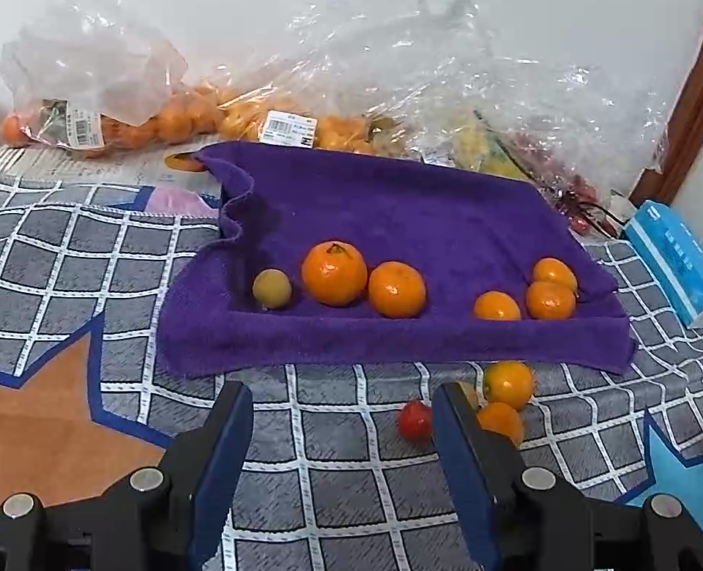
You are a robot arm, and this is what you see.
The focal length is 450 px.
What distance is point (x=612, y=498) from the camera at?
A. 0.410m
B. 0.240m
B.

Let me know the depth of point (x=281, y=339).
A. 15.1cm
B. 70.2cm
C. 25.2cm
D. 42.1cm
C.

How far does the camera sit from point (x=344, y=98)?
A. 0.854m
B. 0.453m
B.

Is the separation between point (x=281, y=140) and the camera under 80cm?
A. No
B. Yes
B.

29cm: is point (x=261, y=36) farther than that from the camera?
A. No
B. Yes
B.

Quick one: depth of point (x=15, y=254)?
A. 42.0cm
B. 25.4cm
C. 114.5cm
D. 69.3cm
B.

